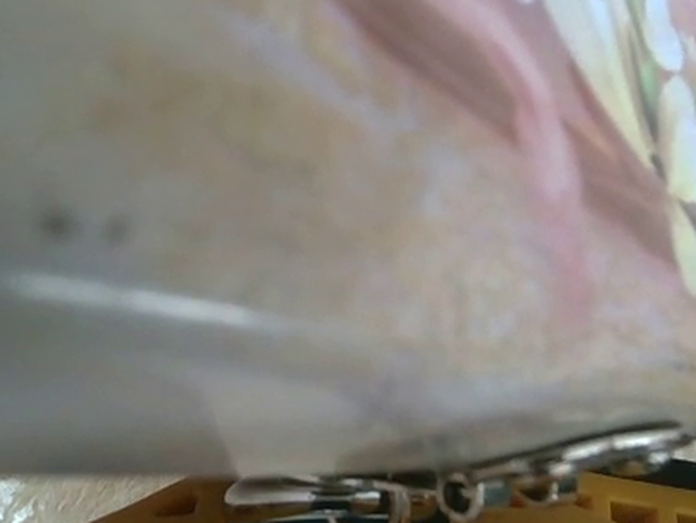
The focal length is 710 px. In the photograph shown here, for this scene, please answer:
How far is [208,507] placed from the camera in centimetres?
8.0

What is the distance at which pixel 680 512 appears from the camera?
12.1 cm

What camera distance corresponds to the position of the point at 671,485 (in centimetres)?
12.7

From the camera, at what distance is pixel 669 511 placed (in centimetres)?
12.1

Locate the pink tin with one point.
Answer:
(303, 86)

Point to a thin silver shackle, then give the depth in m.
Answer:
(370,518), 0.076 m
